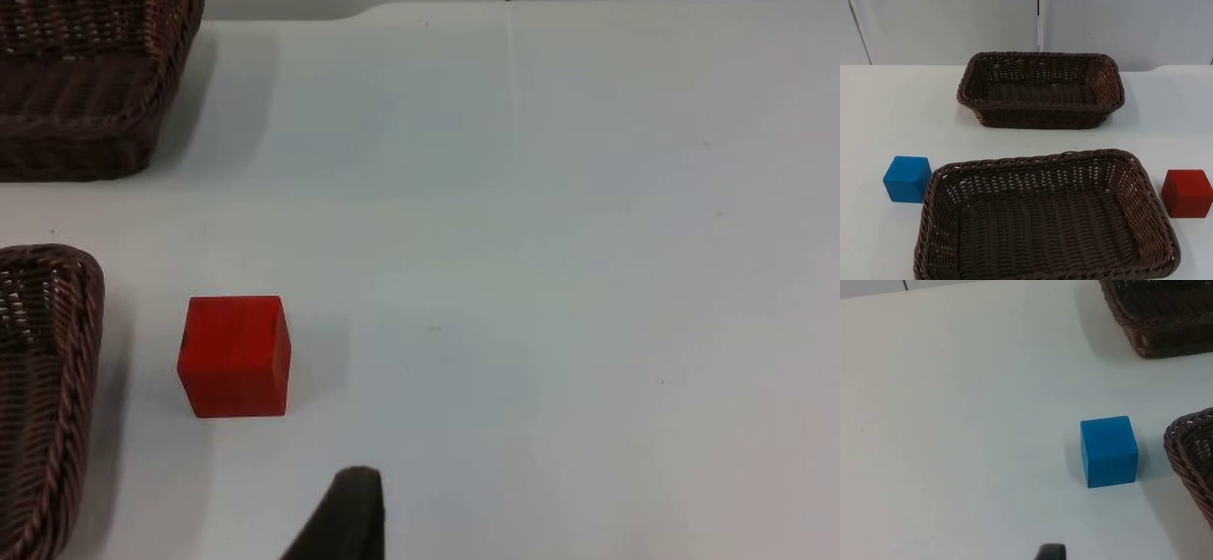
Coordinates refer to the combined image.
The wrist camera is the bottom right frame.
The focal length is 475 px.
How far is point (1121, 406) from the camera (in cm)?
55.5
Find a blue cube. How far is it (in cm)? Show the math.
Position in the image: (1108, 452)
Edges: (1105, 418), (1113, 485)
Span in the image = sqrt((1113 - 1105)^2 + (485 - 418)^2) = 67 px
True span ≈ 6.8 cm
Distance = focal length * true span / span in the image = 475 * 6.8 / 67 = 48.2 cm
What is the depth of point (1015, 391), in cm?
57.4
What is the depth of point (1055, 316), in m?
0.67
